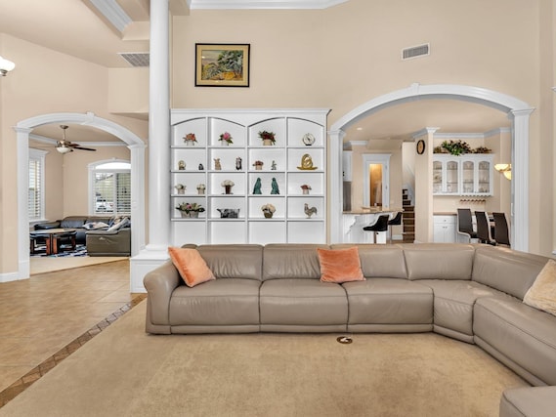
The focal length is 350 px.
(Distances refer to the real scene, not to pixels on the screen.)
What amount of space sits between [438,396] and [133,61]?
6567 mm

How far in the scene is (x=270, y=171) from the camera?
528cm

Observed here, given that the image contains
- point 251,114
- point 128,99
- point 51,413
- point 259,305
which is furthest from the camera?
point 128,99

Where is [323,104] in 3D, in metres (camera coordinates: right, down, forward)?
(0.72, -1.65, 5.47)

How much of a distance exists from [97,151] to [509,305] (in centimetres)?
1106

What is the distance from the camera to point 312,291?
3.25 metres

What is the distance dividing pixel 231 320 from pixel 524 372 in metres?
2.27

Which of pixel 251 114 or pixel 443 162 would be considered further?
pixel 443 162

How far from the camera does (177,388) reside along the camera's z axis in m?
2.34

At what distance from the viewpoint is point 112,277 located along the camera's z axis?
5786 millimetres

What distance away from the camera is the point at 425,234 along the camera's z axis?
872 centimetres

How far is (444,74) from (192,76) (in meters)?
3.75

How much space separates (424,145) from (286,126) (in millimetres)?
5109

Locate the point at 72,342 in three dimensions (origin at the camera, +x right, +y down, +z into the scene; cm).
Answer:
(-189, 123, 321)

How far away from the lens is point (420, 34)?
16.2ft

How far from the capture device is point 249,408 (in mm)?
2103

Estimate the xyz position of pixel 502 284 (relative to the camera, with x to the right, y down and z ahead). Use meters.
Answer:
(2.13, 0.72, 3.28)

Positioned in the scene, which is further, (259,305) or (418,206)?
(418,206)

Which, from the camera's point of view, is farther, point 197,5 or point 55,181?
point 55,181

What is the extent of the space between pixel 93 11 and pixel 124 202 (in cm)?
720

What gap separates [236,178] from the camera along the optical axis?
17.8 ft

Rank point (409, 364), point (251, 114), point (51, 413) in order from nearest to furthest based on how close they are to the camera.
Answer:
point (51, 413) < point (409, 364) < point (251, 114)

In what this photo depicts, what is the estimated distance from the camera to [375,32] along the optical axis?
5157mm
